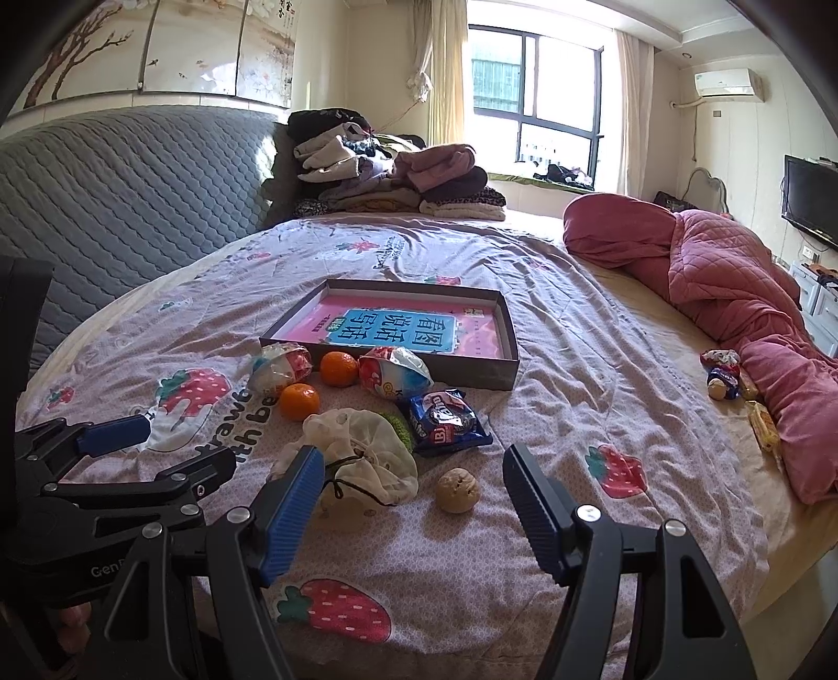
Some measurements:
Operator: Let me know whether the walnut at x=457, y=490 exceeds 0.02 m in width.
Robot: Yes
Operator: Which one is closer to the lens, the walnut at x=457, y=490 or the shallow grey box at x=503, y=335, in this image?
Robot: The walnut
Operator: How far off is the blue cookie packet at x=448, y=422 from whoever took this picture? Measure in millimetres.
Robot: 261 mm
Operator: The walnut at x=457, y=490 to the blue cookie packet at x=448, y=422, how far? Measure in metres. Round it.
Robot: 0.06 m
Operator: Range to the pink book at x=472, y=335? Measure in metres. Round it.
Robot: 0.43 m
